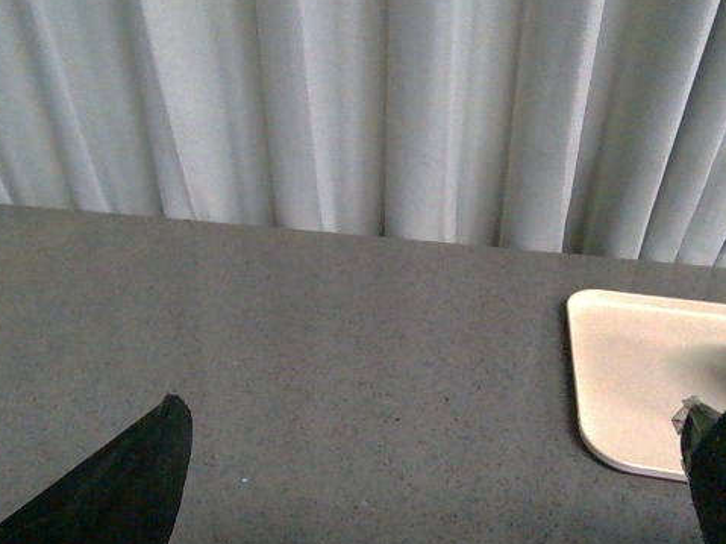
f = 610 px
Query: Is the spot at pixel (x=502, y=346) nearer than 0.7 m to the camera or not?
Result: Yes
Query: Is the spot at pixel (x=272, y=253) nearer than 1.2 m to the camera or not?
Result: Yes
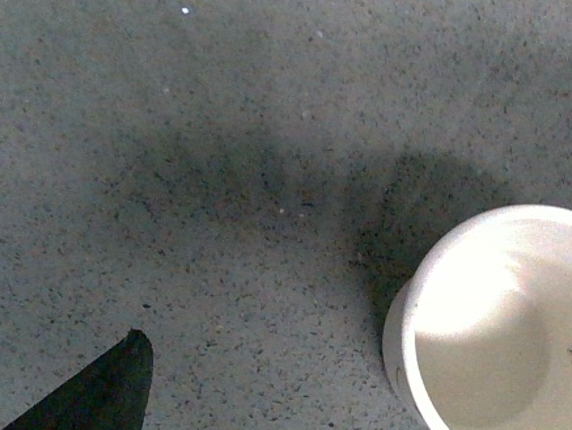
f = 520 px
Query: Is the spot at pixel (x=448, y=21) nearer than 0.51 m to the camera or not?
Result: Yes
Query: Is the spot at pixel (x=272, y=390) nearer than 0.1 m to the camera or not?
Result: No
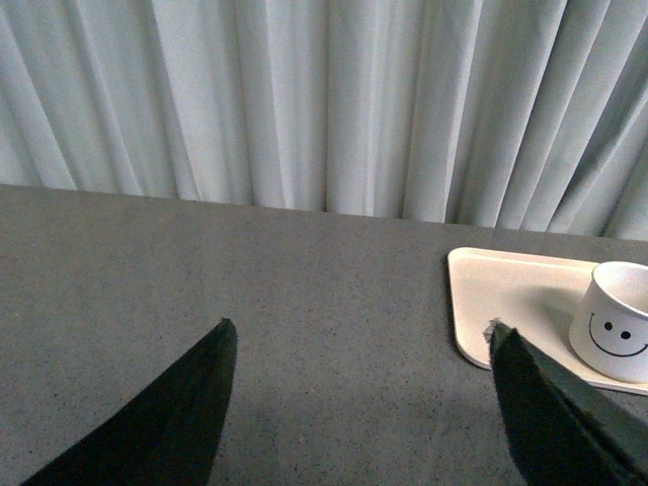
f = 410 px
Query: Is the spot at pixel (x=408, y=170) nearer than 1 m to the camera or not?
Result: Yes
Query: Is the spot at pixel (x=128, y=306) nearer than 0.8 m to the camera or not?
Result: Yes
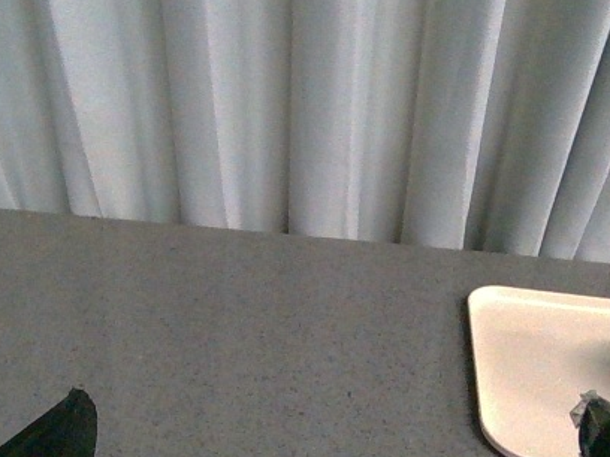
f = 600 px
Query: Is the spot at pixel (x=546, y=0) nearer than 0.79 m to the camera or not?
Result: Yes
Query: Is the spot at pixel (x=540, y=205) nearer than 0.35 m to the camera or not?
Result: No
